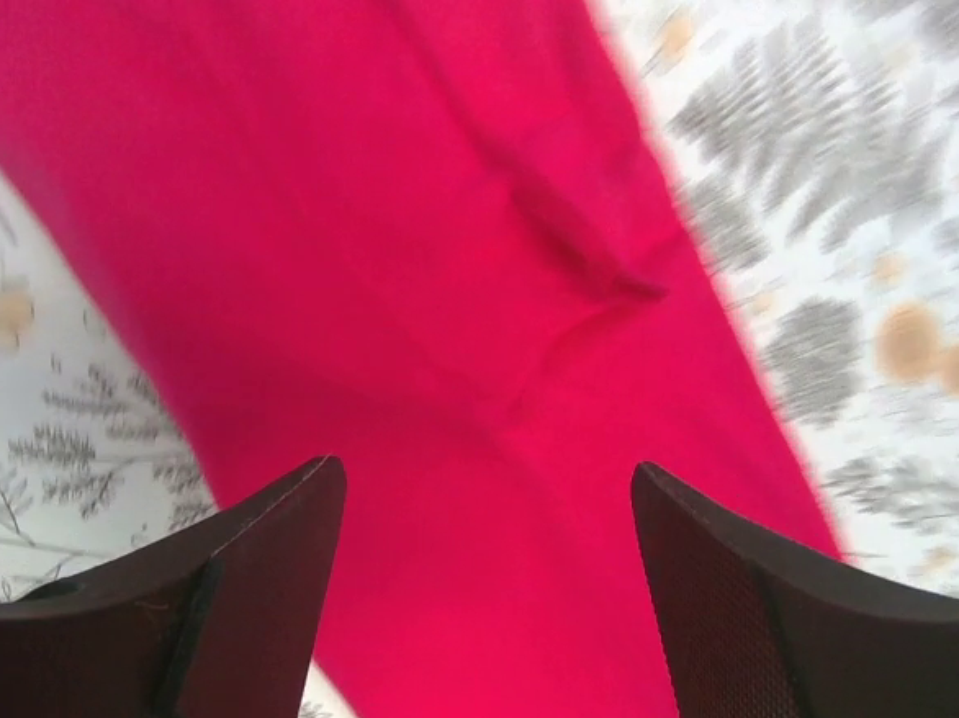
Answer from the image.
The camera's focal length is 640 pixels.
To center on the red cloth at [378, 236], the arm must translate left.
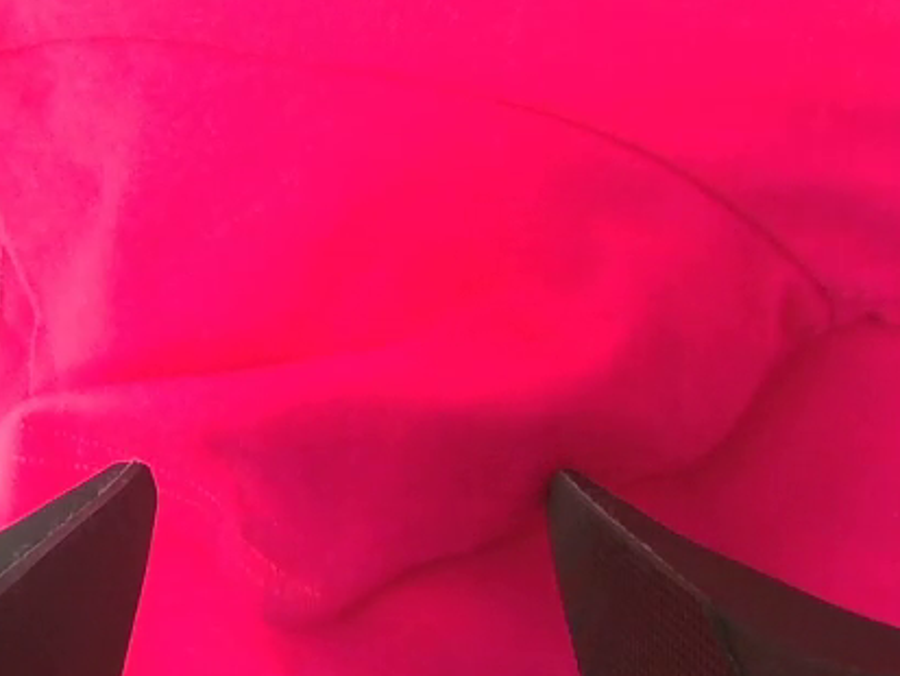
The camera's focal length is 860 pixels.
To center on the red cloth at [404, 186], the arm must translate right.
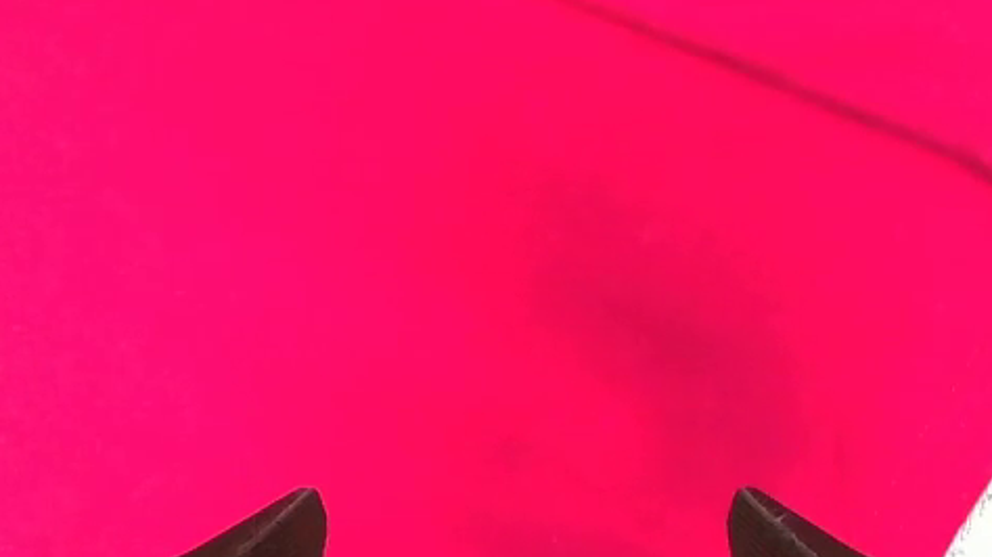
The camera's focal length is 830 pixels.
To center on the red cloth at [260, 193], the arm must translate left.
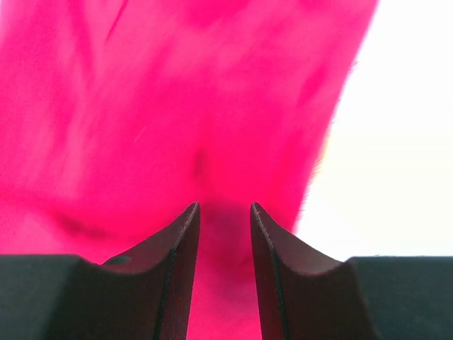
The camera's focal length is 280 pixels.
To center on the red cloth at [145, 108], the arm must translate left.
